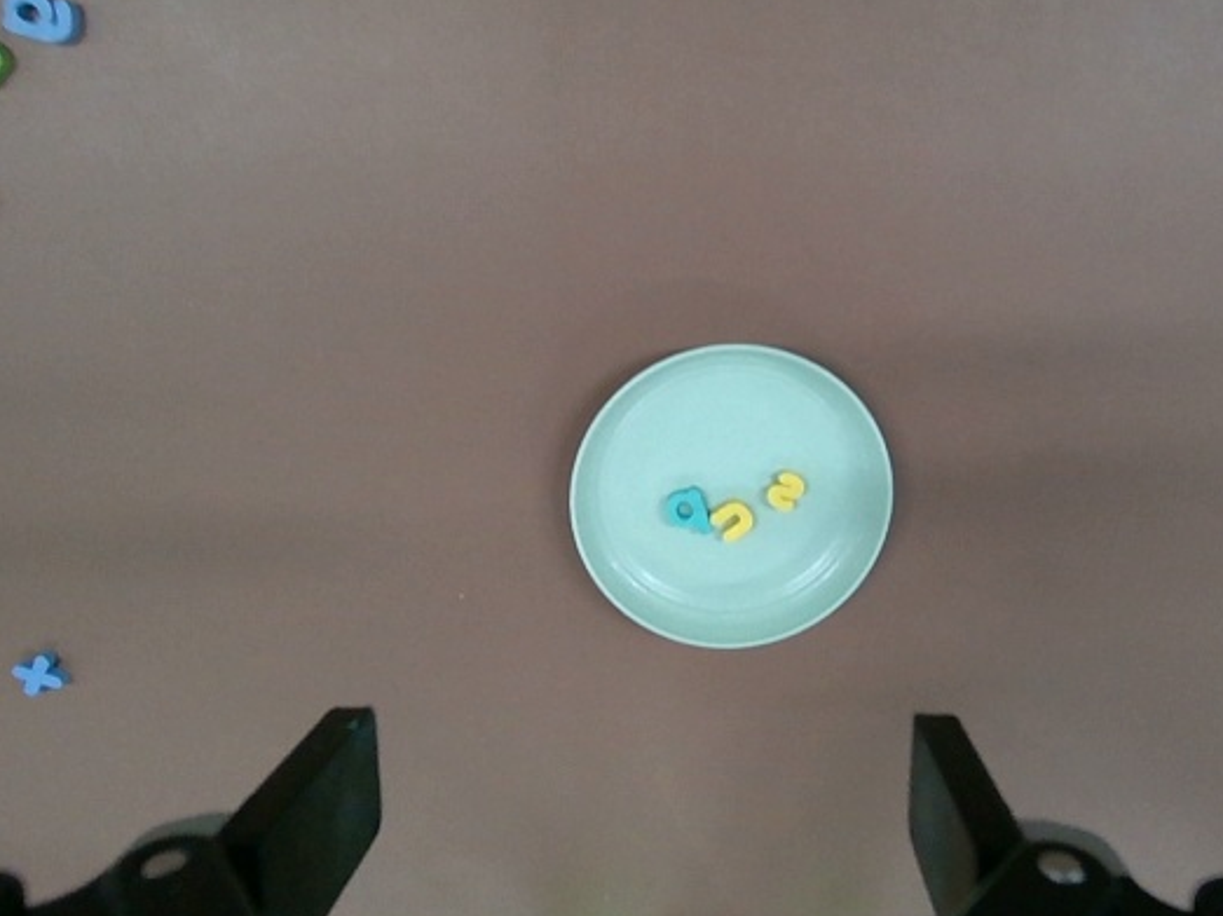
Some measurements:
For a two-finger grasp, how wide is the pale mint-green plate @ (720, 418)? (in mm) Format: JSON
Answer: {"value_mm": 199}
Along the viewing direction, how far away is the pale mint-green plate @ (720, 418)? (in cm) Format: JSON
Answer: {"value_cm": 56.5}
